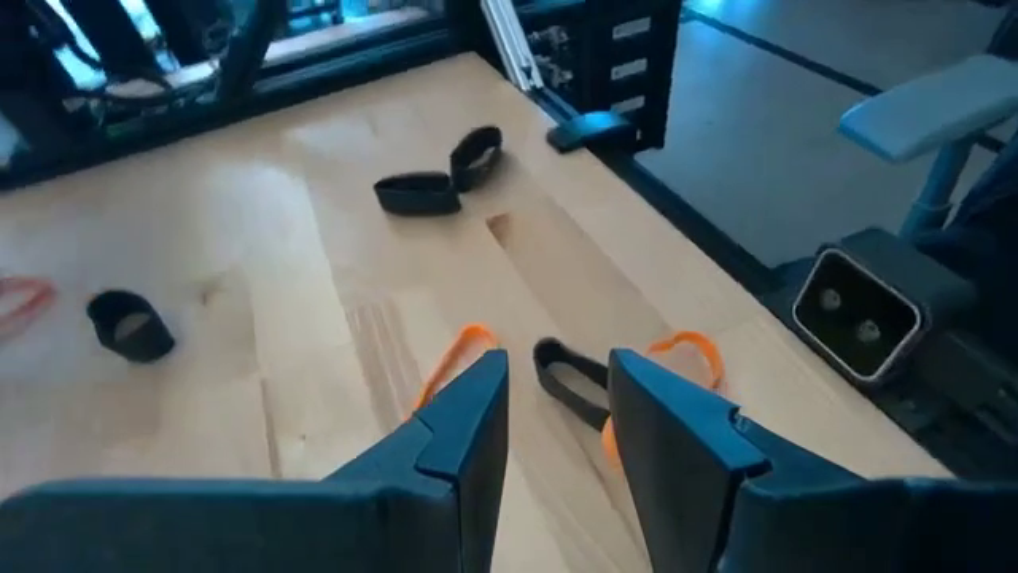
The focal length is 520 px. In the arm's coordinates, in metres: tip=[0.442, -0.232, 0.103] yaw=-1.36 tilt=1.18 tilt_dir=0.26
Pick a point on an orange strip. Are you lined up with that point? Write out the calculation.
Orange strip: at (474, 333)
Where the gripper would land if lowered straight down: (576, 562)
Offset right in the picture: about -0.041 m
Offset up in the picture: about 0.107 m
Picture right, in the arm's axes = (cos(yaw), sin(yaw)) = (cos(-1.36), sin(-1.36)) = (0.209, -0.978)
Picture up, in the arm's axes = (-sin(yaw), cos(yaw)) = (0.978, 0.209)
Move = offset right * picture right + offset up * picture up = -0.041 * (0.209, -0.978) + 0.107 * (0.978, 0.209) = (0.096, 0.062) m
Goal = tip + move = (0.442, -0.232) + (0.096, 0.062) = (0.538, -0.170) m
Distance to move = sqrt(0.096^2 + 0.062^2) = 0.114 m
Lined up (within 0.02 m)? 0.114 >= 0.02, so no
